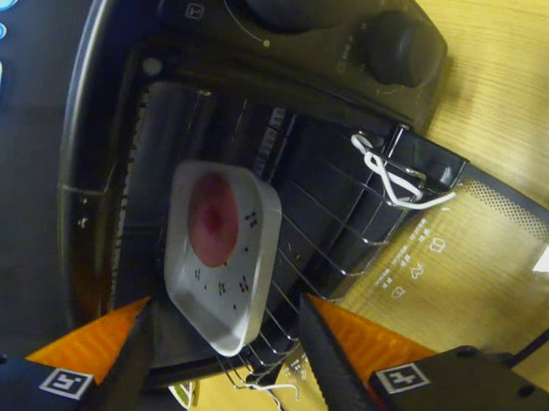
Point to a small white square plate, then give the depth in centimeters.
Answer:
(224, 257), 21.3 centimeters

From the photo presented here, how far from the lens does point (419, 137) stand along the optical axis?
0.148 m

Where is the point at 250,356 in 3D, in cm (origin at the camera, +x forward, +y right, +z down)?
(23.0, -1.5, 15.0)

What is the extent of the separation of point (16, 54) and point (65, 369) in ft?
1.745

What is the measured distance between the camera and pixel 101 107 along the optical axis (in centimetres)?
6.8

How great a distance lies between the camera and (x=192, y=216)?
25.4cm

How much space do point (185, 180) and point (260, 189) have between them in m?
0.096

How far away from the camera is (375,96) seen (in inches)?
4.91

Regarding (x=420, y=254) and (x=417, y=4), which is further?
(x=420, y=254)

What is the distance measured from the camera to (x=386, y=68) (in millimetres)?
110

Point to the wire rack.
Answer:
(318,229)

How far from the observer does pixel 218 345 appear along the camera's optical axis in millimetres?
195

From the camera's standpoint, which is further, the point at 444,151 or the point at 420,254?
the point at 420,254

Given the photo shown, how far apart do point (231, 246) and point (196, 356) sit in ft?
0.409

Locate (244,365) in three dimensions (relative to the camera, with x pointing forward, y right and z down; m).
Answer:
(0.229, -0.020, 0.162)

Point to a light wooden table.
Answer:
(544, 69)

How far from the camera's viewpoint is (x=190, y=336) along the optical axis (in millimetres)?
247

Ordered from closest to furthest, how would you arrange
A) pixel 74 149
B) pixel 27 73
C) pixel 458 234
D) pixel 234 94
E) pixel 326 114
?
pixel 74 149
pixel 234 94
pixel 326 114
pixel 458 234
pixel 27 73

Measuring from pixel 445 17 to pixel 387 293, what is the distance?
0.233m

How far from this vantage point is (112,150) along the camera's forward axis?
78 mm
